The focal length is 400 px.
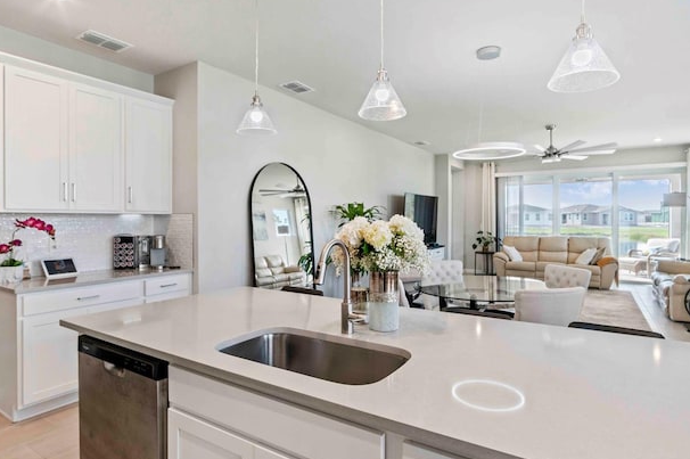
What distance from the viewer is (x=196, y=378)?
1.33 m

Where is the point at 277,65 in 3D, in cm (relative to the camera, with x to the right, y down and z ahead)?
(-64, -155, 376)

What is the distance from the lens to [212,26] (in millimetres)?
3022

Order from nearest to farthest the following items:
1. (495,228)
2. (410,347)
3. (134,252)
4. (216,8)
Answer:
1. (410,347)
2. (216,8)
3. (134,252)
4. (495,228)

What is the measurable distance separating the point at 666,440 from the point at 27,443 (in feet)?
10.7

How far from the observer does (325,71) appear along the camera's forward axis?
3.90 metres

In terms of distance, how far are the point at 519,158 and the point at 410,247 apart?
29.2 ft

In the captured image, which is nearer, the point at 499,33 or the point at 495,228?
the point at 499,33

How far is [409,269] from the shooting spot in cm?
159

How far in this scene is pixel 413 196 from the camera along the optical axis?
7.25m

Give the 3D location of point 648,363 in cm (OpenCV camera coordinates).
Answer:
(94, 42, 123)

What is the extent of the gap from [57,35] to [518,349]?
12.8ft

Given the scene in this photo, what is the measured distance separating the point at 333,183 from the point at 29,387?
148 inches

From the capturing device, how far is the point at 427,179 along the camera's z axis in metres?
8.47

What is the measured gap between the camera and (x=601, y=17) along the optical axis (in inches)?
112

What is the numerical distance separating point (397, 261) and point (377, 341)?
1.02 feet

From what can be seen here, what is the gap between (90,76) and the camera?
3406 mm

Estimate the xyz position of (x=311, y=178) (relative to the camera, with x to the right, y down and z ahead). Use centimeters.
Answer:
(-42, -65, 502)

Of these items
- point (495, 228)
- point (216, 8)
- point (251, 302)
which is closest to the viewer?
point (251, 302)

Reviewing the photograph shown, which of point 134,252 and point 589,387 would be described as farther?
point 134,252

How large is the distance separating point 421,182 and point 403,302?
5491 millimetres

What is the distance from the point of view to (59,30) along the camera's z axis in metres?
3.08

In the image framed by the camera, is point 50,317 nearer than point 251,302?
No
